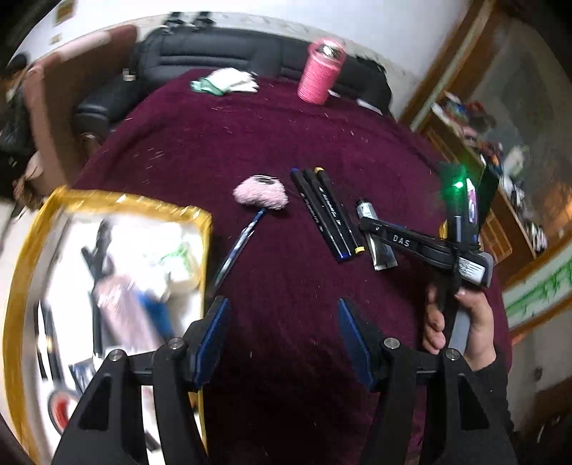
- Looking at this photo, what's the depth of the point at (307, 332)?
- approximately 0.196 m
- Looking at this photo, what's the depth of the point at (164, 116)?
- approximately 0.305 m
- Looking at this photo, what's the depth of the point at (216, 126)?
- approximately 0.331 m
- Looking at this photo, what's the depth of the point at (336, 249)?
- approximately 0.247 m
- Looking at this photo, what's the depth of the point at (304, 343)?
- approximately 0.189 m
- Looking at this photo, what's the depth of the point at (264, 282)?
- approximately 0.212 m
